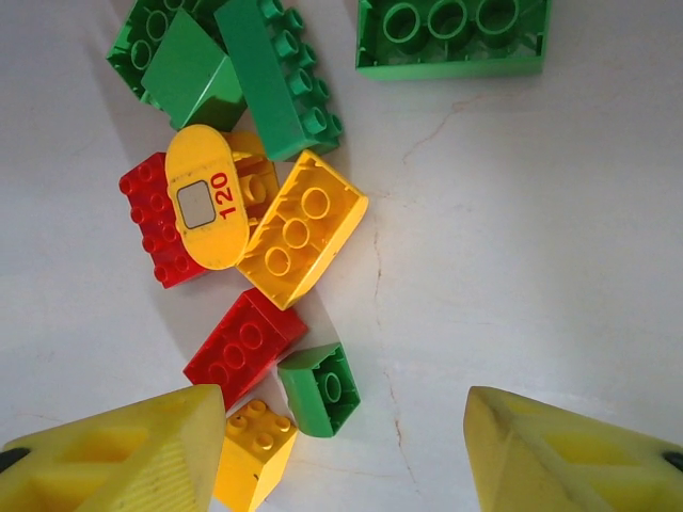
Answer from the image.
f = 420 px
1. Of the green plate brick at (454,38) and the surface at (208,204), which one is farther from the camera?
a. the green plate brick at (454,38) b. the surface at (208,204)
b
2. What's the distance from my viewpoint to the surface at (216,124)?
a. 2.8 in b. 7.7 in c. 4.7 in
b
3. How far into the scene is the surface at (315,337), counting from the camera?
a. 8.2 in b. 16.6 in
a
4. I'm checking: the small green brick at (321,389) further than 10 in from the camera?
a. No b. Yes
a
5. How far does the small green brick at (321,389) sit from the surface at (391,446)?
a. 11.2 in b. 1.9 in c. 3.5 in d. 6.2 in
b
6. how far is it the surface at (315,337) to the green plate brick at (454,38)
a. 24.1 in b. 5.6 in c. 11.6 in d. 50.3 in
b
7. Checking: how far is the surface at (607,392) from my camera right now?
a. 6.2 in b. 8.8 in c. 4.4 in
a
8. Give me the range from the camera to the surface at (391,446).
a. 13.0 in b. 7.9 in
b
